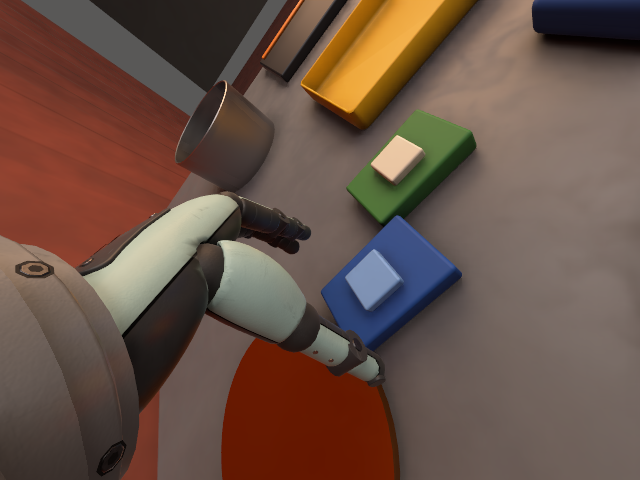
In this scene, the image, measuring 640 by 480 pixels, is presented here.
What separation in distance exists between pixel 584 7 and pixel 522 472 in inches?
10.22

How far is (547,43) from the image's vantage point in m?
0.183

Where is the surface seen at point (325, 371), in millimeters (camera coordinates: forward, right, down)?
(198, 4, 102)

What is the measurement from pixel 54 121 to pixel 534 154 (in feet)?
3.767

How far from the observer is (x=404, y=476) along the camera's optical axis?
150 millimetres

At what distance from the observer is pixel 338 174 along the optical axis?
11.08 inches

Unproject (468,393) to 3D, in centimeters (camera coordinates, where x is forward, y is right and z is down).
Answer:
(14.4, 8.4, 8.7)

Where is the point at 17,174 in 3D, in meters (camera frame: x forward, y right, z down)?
(0.546, -0.648, -0.140)

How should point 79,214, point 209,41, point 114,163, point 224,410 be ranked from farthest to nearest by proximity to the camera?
1. point 209,41
2. point 114,163
3. point 79,214
4. point 224,410

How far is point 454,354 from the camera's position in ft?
0.507

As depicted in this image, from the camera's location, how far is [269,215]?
0.453 feet

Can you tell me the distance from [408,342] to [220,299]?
144 millimetres

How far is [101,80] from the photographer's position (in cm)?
124.0

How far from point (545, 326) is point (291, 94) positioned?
449mm

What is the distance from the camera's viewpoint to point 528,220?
6.06 inches

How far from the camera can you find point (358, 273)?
0.605ft

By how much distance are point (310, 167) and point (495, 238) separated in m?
0.221

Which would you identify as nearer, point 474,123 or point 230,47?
point 474,123

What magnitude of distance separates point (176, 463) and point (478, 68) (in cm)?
50.0

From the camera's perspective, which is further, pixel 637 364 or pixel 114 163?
pixel 114 163

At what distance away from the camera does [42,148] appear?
650 millimetres

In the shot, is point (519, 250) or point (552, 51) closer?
point (519, 250)

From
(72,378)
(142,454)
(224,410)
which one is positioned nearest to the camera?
(72,378)
